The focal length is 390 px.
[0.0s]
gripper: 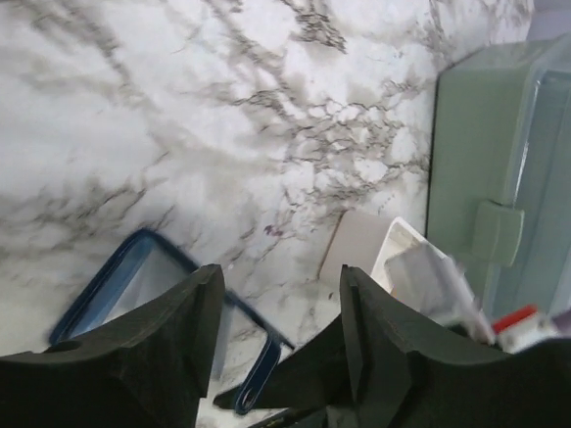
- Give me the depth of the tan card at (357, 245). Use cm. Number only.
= 36.7
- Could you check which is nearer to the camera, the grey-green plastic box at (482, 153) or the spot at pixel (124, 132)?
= spot at pixel (124, 132)
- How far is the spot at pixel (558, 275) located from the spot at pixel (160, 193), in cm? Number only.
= 52.6
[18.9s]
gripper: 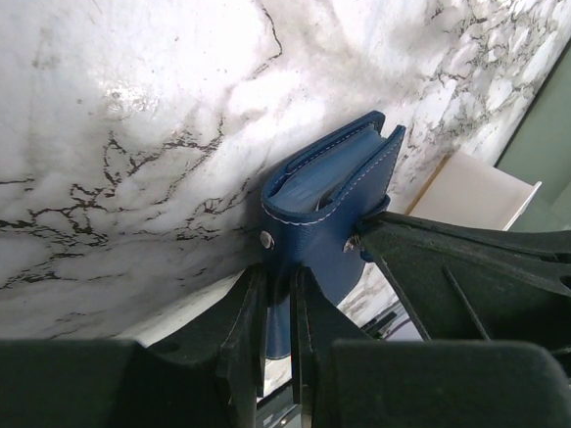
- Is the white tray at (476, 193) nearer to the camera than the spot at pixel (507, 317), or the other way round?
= spot at pixel (507, 317)
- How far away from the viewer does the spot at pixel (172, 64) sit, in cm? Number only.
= 8.0
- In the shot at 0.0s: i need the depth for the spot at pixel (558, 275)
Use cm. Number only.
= 50.1
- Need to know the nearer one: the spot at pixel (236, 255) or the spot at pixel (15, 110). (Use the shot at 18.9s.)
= spot at pixel (15, 110)
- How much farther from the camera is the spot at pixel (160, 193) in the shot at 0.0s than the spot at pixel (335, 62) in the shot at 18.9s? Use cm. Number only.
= 12.5
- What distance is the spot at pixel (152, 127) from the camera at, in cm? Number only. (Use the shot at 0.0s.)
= 22.8
